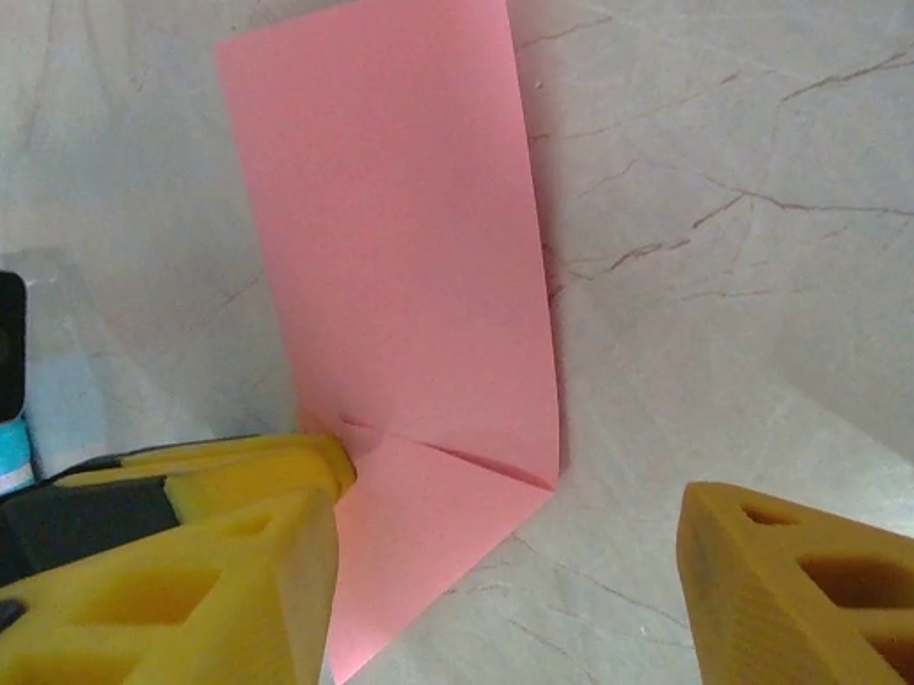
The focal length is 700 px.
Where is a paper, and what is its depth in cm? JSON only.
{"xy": [396, 226], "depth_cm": 16.0}
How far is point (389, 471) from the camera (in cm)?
18.1
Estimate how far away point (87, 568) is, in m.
0.07
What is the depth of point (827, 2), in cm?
9.3
